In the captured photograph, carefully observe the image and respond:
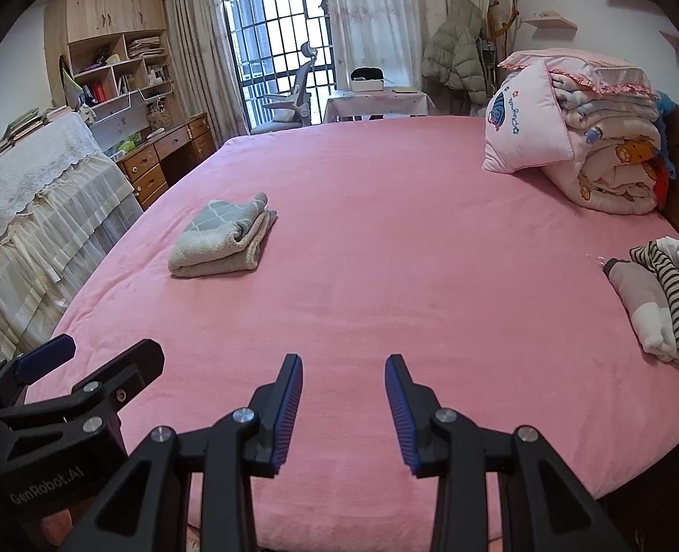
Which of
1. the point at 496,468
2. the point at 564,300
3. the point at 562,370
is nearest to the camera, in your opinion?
the point at 496,468

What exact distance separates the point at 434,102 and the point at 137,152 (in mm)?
2242

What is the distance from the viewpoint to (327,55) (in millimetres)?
1932

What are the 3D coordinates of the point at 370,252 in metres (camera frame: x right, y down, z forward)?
(0.061, -0.046, 0.549)

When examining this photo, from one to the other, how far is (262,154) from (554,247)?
1.158 metres

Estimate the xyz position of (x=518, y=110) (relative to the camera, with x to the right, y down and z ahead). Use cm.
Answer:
(54.4, -51.7, 62.8)

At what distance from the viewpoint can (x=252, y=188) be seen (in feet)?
2.822

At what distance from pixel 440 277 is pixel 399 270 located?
75mm

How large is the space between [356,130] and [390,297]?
3.642 feet

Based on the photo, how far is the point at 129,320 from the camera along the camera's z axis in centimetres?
47.6

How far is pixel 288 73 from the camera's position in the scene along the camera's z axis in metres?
2.070

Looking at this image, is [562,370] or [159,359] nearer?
[159,359]

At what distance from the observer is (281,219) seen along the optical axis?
68.3 cm

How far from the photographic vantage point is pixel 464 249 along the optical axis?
53.2cm

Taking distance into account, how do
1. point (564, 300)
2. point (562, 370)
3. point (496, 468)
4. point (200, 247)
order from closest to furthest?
point (496, 468)
point (562, 370)
point (564, 300)
point (200, 247)

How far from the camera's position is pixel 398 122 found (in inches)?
52.01

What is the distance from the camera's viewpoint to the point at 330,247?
0.573 meters

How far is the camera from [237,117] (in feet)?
7.104

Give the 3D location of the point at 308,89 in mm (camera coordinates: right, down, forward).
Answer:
(-289, -1713, 2173)

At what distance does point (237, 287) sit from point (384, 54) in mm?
2334

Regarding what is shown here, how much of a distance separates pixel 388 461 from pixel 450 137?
4.102ft

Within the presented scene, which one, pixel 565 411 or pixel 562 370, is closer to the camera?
pixel 565 411

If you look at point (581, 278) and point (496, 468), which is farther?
point (581, 278)
